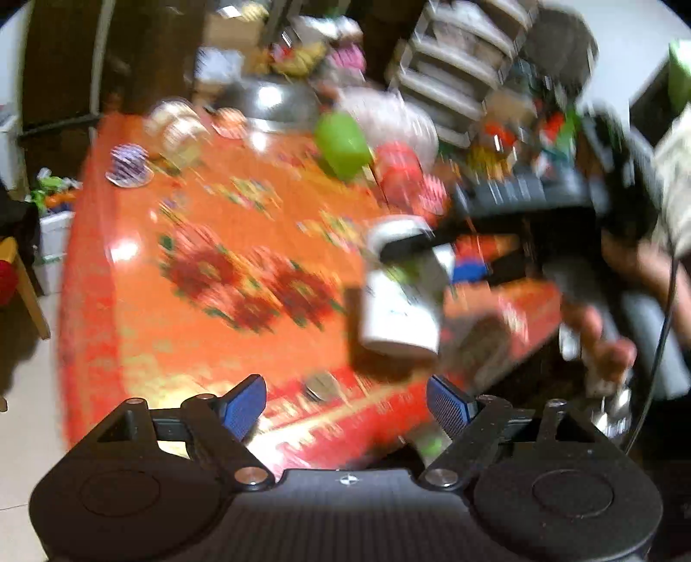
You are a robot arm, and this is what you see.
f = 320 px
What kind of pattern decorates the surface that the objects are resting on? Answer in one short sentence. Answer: The surface is decorated with a floral pattern.
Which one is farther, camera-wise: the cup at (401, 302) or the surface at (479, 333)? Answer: surface at (479, 333)
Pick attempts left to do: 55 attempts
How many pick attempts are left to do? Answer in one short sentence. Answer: There are 55 attempts left to do.
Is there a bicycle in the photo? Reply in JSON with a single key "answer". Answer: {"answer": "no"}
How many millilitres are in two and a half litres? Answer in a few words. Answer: 2,500 millilitres
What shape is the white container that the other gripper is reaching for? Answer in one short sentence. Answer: The white container is roughly cylindrical.
